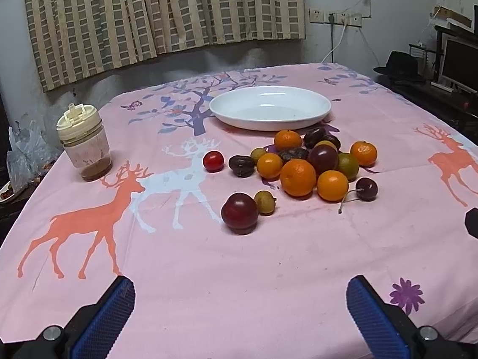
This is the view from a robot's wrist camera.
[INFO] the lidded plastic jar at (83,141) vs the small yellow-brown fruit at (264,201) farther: lidded plastic jar
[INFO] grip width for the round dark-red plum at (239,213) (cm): 4
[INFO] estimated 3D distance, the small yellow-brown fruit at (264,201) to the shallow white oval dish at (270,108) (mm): 344
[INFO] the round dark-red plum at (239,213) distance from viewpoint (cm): 27
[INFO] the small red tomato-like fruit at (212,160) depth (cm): 38
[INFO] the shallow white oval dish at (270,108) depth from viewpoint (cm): 56
